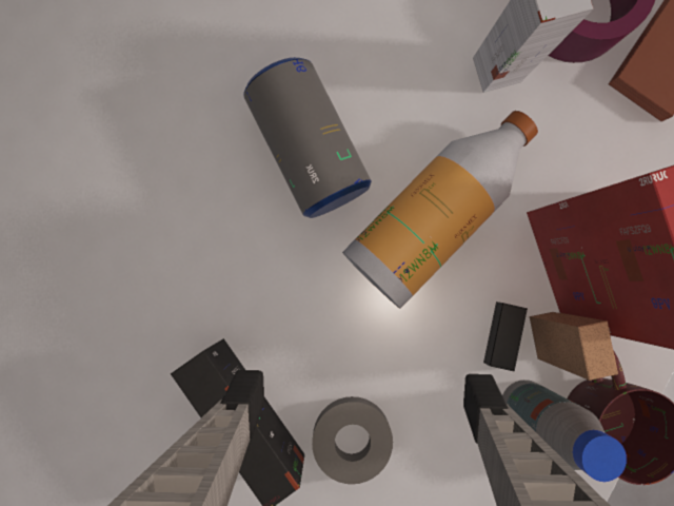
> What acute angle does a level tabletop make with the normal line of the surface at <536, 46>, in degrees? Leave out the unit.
0
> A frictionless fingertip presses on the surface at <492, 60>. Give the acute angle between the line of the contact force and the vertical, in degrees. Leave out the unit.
90
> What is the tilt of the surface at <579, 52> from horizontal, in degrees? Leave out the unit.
90
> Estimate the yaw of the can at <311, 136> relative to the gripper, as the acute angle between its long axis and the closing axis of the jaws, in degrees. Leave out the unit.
62
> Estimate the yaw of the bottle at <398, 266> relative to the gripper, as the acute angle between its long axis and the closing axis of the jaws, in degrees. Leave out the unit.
46
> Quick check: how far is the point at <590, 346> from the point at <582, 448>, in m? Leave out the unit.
0.078
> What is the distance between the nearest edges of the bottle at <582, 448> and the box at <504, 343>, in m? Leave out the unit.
0.015
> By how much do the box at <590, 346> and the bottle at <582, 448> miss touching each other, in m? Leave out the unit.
0.021
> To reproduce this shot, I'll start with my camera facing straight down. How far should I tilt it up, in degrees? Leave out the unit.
2
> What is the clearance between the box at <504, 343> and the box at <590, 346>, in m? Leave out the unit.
0.010
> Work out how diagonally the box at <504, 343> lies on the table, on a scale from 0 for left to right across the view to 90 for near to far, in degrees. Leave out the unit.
77
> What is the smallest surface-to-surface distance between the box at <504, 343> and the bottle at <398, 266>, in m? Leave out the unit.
0.066
